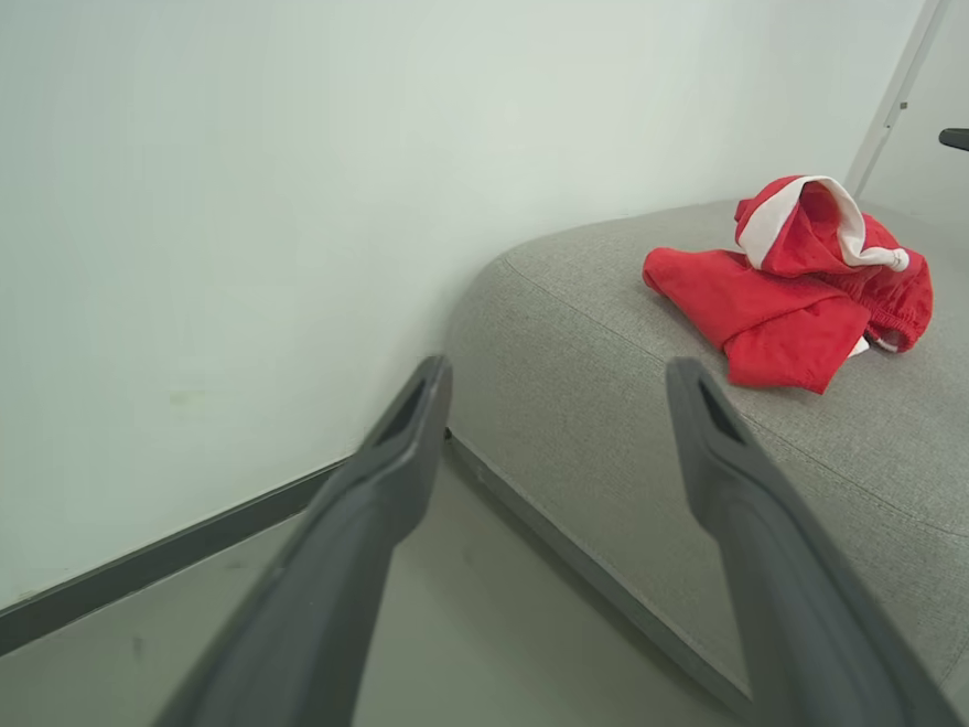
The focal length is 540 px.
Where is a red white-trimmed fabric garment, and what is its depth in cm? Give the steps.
Position in the image: (819, 289)
Edge pixels: (710, 340), (892, 236)
Size in pixels = √((892 − 710)² + (340 − 236)²) = 210 px
Physical size ≈ 17.7 cm
Depth = focal length × physical size ÷ size in pixels = 540 × 17.7 ÷ 210 = 45.5 cm
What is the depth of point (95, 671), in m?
0.45
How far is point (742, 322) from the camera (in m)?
0.43
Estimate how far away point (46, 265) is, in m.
0.34
